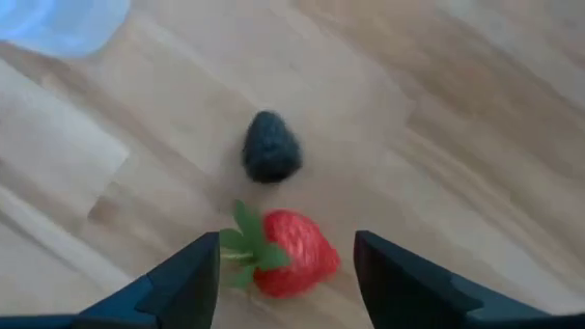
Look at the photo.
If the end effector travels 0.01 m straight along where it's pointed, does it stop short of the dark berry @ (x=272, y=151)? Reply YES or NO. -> YES
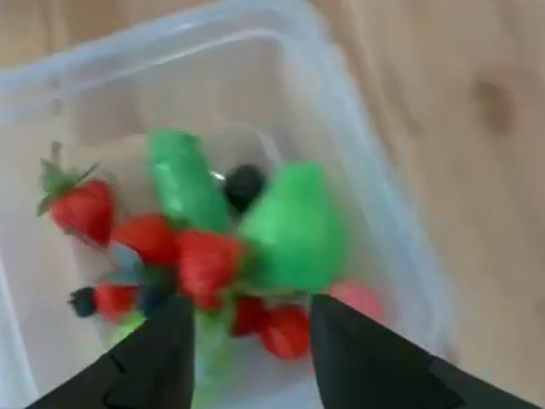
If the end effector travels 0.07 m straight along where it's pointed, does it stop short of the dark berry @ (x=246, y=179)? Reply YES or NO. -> YES
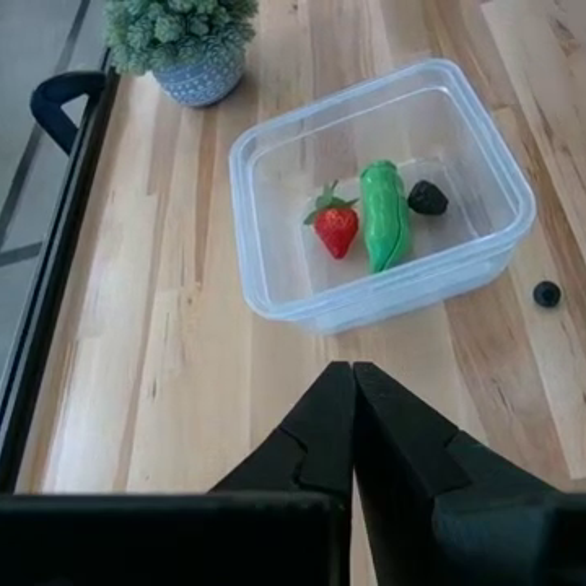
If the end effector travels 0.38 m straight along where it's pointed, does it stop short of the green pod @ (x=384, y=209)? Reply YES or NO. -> NO
